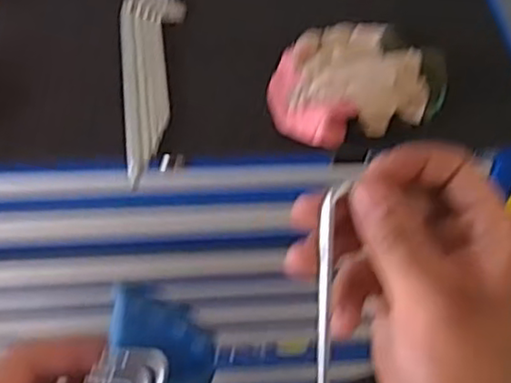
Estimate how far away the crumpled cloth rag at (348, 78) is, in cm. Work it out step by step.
Edge pixels: (266, 90), (429, 90)
Real size: about 14.6 cm
Size in pixels = 429 - 266 = 163 px
Focal length: about 670 px
Depth = focal length * real size / size in pixels = 670 * 14.6 / 163 = 60.0 cm
